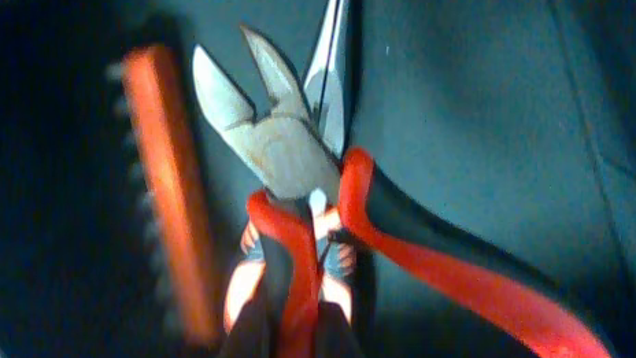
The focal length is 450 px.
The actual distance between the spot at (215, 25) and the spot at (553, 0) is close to 0.11 m.
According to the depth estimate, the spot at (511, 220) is 0.16 m from the camera.
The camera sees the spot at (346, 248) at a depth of 0.16 m.
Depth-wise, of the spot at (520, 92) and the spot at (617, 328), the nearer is the spot at (520, 92).
